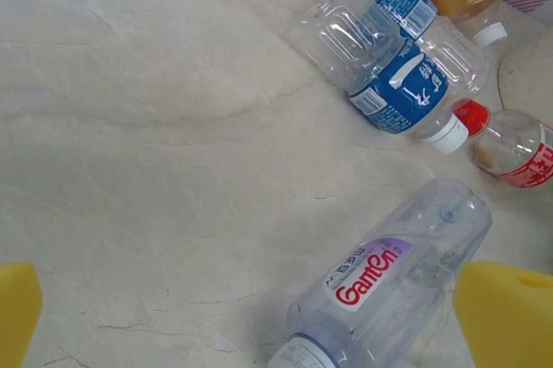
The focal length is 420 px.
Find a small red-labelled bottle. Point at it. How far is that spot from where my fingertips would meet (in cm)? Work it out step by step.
Where the fingertips would meet: pixel (246, 284), depth ~ 9.3 cm
Small red-labelled bottle: pixel (514, 146), depth ~ 34.8 cm
Ahead = object depth - fingertip depth = 34.8 - 9.3 = 25.5 cm
Right of the fingertips ~ 22.8 cm
Down from the fingertips ~ -1.9 cm
Straight-line distance = sqrt(ahead**2 + right**2 + down**2) = sqrt(25.5**2 + 22.8**2 + (-1.9)**2) = 34.3 cm
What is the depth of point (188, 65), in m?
0.28
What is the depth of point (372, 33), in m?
0.30
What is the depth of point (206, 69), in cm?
28.2
